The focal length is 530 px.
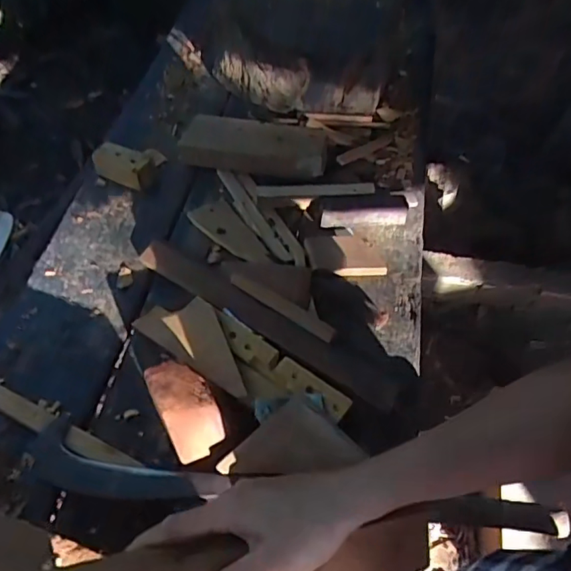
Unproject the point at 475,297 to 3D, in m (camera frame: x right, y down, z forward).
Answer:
(0.551, 0.034, 1.521)

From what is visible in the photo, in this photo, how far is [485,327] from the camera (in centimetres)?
153.0

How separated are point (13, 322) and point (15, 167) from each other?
3.428 ft

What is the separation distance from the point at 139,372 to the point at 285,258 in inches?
12.13

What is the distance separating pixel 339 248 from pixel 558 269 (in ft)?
2.943

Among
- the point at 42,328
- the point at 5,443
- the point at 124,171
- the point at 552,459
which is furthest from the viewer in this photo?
the point at 124,171

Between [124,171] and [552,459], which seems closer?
[552,459]

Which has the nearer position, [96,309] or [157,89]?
[96,309]

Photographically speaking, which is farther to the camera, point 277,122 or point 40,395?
point 277,122

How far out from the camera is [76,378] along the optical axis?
0.762 meters

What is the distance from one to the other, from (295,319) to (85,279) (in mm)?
359

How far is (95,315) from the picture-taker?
0.837 meters

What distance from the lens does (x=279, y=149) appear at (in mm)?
1014

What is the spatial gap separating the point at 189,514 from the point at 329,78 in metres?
1.312

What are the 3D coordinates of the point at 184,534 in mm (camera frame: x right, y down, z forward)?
(-69, 170, 358)

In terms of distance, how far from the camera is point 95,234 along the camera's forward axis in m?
0.938

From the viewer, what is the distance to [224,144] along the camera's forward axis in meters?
1.019

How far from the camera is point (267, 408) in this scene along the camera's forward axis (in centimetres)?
70.5

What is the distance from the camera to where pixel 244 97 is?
1190mm

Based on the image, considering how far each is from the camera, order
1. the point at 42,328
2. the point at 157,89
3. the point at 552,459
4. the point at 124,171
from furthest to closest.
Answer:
the point at 157,89 > the point at 124,171 > the point at 42,328 > the point at 552,459

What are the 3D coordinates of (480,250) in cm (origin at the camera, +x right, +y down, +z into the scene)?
(60.4, -10.8, 162.8)

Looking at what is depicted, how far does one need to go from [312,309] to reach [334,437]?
0.707 ft

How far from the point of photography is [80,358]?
0.785 m
